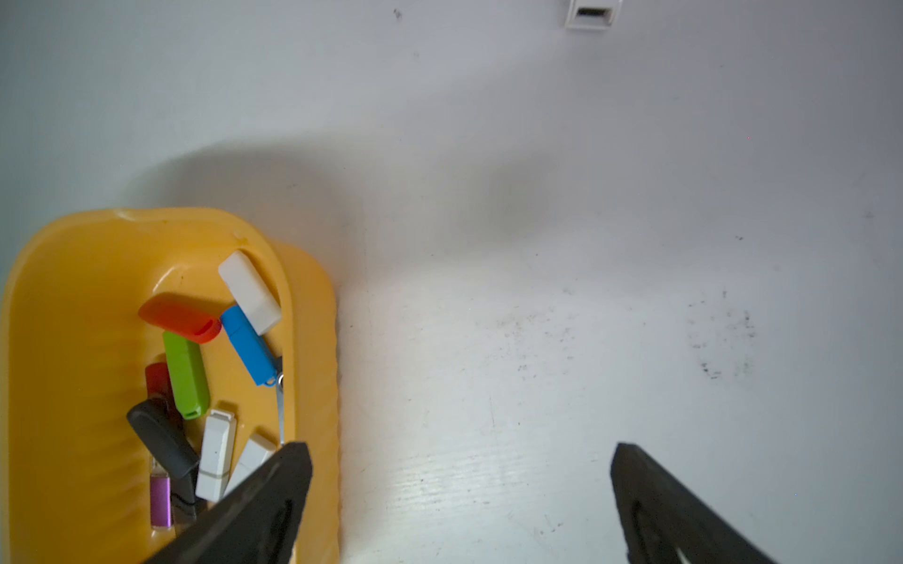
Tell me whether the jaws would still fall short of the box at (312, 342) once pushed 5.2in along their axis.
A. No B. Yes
A. No
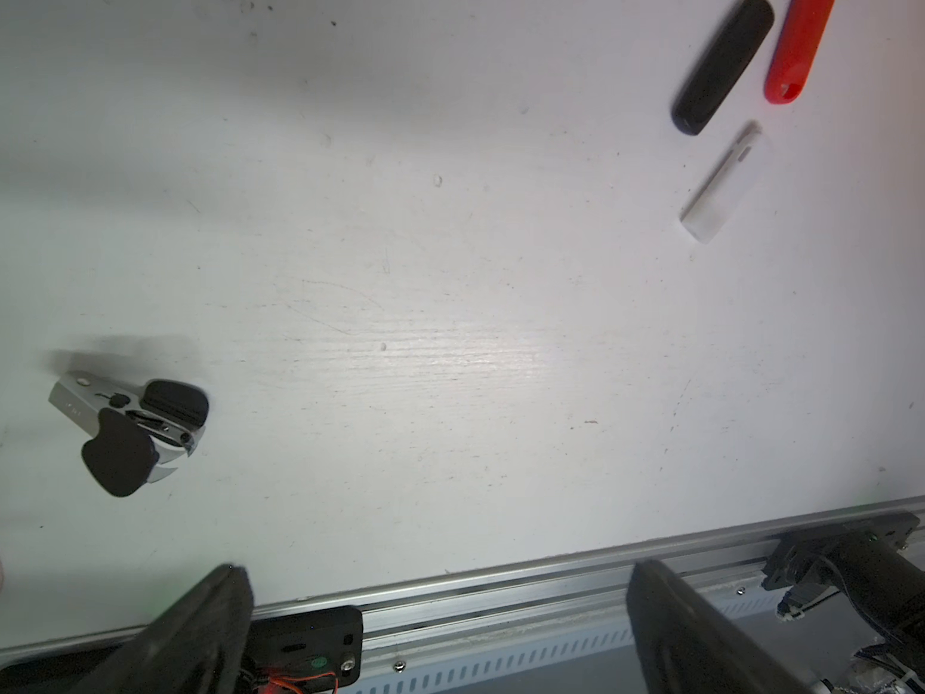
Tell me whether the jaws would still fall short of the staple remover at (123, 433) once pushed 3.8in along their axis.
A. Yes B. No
B. No
